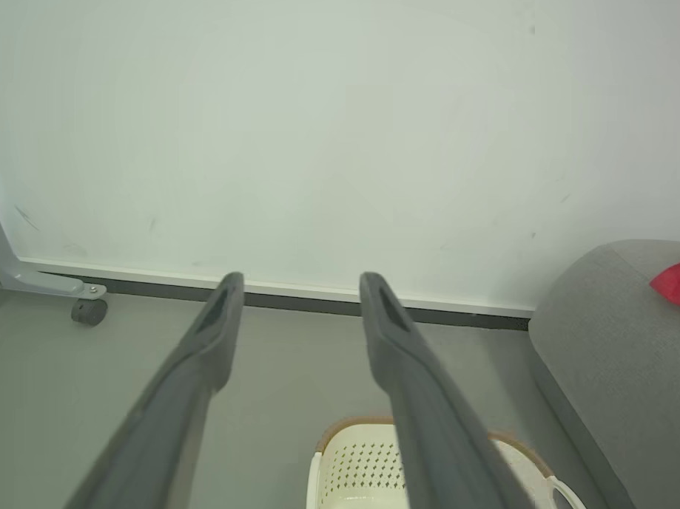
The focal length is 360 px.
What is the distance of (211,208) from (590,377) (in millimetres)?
717

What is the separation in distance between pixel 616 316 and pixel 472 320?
35.6cm

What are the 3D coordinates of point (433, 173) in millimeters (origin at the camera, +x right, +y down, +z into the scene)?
(176, -151, 707)

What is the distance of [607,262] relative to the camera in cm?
62.4

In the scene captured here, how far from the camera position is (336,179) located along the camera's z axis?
0.696m

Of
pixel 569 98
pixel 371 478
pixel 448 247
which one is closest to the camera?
pixel 371 478

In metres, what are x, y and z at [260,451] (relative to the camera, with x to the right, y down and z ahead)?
(-0.129, 0.326, 0.564)

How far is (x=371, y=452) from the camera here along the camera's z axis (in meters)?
0.529

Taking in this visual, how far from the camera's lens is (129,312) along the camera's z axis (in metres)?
0.755

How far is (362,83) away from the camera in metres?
0.612

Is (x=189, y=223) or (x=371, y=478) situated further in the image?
(x=189, y=223)

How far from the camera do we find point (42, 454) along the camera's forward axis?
477 millimetres

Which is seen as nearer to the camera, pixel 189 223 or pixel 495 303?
pixel 189 223

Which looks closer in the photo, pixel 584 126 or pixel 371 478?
pixel 371 478

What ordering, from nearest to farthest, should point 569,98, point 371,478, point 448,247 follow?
point 371,478 < point 569,98 < point 448,247

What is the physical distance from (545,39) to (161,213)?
2.415 feet

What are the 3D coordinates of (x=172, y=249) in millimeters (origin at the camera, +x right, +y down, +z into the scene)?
(-360, -12, 750)

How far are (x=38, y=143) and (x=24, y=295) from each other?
366mm

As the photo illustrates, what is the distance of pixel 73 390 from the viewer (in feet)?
1.890

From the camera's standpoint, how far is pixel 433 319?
894 mm

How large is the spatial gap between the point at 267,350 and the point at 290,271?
0.181 meters

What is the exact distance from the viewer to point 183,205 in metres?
0.697

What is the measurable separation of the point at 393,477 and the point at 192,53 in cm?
74.3
